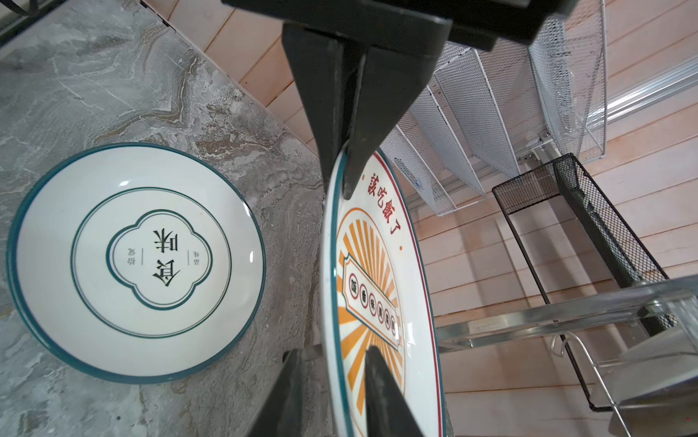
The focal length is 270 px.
Need to know the nearer one: pixel <407, 240> or pixel <257, 123>. Answer in a sentence.

Between pixel <407, 240> and pixel <257, 123>, the one more in the foreground is pixel <407, 240>.

What's the distance from my viewpoint to pixel <504, 333>? Answer in a sentence.

Pixel <504, 333> appears at a camera distance of 27.1 cm.

What's the depth of pixel <68, 173> in this frame? Answer in a sentence.

Seen from the camera, pixel <68, 173> lies at a depth of 19.1 cm.

